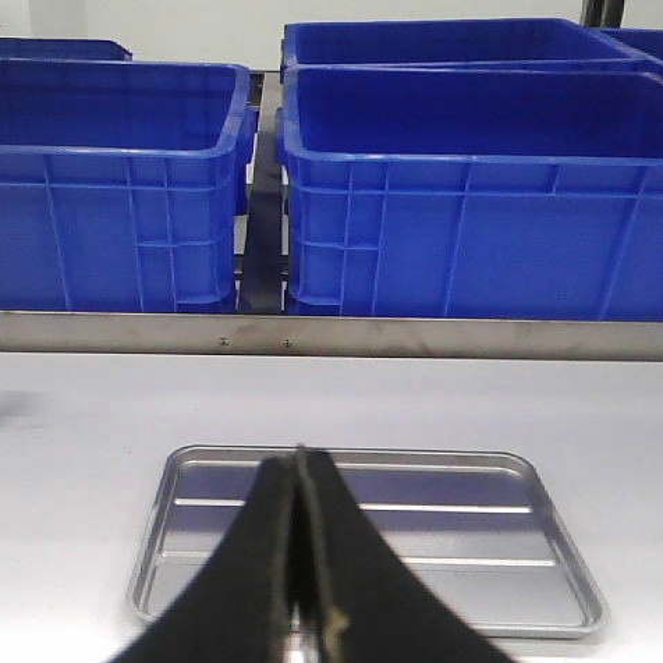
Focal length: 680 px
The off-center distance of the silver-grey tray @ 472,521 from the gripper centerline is 11 centimeters right.
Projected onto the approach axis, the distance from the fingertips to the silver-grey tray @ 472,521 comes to 24 centimeters.
